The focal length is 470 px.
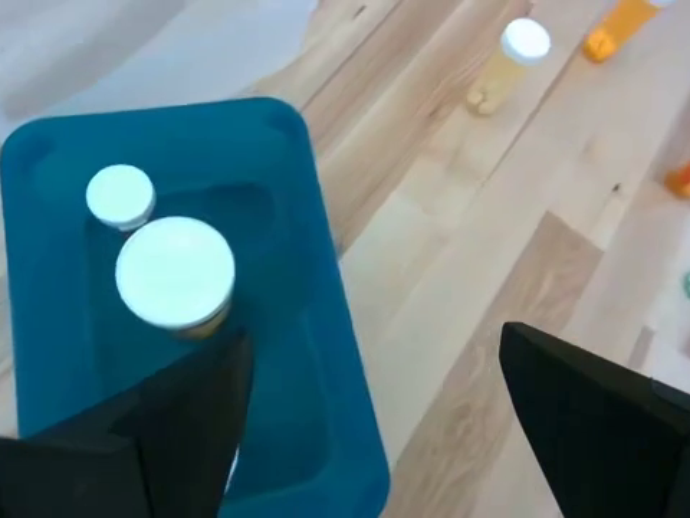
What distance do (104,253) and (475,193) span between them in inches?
8.68

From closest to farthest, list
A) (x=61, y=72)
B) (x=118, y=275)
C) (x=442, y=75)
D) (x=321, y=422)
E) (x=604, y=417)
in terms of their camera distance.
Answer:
1. (x=604, y=417)
2. (x=118, y=275)
3. (x=321, y=422)
4. (x=61, y=72)
5. (x=442, y=75)

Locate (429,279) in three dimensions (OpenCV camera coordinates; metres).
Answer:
(0.049, 0.012, 0.275)

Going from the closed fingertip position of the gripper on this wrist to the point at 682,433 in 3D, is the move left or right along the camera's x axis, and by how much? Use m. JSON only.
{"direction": "right", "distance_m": 0.035}

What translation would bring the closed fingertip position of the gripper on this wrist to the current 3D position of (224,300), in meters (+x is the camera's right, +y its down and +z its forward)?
(-0.054, -0.004, 0.072)

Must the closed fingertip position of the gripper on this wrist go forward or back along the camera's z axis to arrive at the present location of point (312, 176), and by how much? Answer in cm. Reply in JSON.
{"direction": "forward", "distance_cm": 9.5}

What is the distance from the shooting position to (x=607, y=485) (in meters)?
0.07

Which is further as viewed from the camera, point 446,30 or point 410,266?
point 446,30

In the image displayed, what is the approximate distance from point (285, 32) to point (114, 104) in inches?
4.66

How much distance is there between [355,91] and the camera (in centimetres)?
30.4

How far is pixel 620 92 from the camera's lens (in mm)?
351

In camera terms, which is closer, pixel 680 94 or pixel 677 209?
pixel 677 209

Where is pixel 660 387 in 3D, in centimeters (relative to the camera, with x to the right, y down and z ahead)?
(4.9, 2.0, 7.3)

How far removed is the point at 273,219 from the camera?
26.5 cm

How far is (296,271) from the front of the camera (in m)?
0.26

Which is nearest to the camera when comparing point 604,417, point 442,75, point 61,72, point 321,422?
point 604,417

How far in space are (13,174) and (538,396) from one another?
0.20 m

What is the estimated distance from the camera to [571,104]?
33.7 cm

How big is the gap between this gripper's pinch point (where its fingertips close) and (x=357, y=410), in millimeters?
94

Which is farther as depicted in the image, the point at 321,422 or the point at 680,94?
the point at 680,94

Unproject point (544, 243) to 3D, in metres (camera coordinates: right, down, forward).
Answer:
(0.126, -0.009, 0.298)

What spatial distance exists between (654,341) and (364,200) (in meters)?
0.20

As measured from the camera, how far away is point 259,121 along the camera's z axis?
0.733 ft

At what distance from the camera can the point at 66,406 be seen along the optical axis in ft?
0.60

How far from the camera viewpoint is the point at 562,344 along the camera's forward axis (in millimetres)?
92

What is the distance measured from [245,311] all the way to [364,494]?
11.0cm

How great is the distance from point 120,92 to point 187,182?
72 mm
